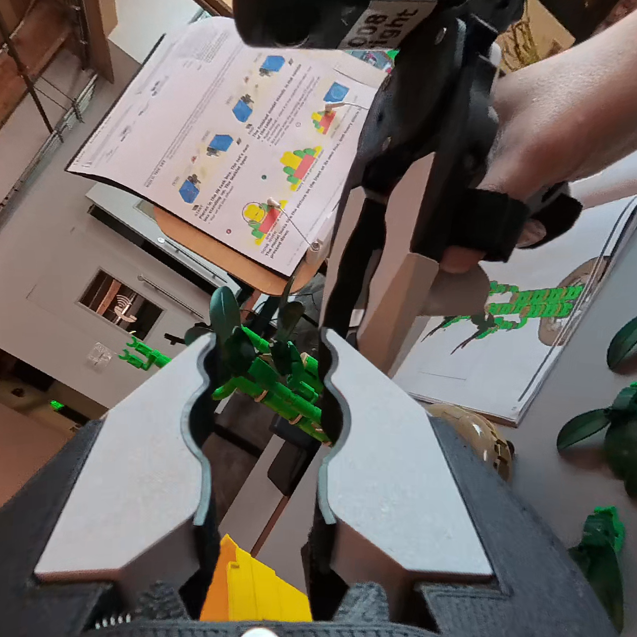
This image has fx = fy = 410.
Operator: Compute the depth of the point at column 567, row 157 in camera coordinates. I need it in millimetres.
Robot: Looks like 189 mm.
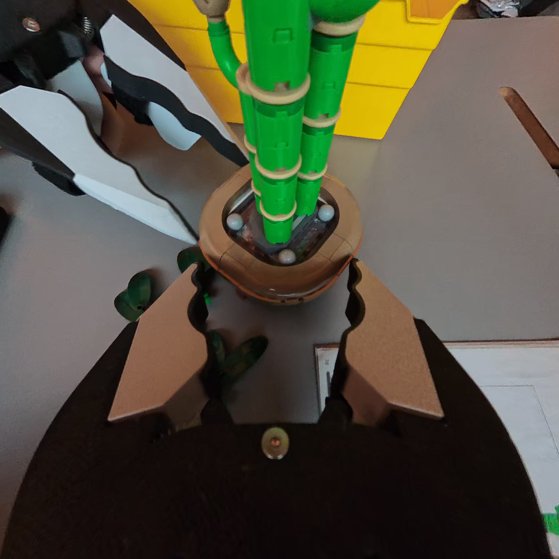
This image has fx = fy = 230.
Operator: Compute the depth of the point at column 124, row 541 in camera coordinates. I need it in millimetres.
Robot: Looks like 38 mm.
